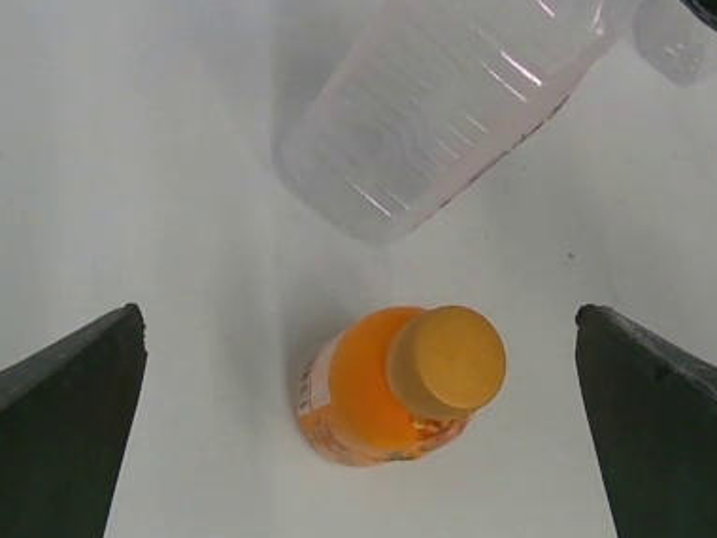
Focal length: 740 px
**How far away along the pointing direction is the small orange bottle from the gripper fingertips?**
Approximately 0.046 meters

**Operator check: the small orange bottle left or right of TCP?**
Right

